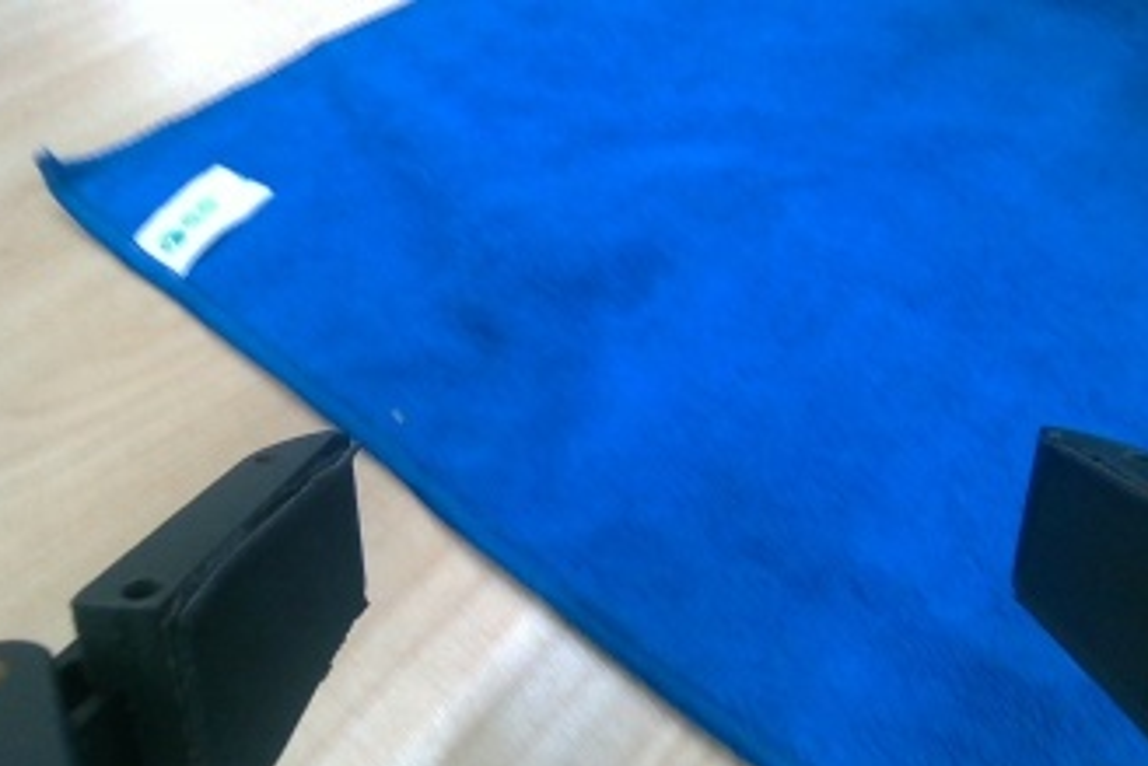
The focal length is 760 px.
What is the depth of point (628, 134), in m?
0.231
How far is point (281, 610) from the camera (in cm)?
7.5
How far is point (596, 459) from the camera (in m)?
0.169
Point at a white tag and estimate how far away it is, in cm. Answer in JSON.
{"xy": [222, 197], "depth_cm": 21.2}
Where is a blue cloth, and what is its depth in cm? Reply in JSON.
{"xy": [691, 264], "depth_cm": 20.1}
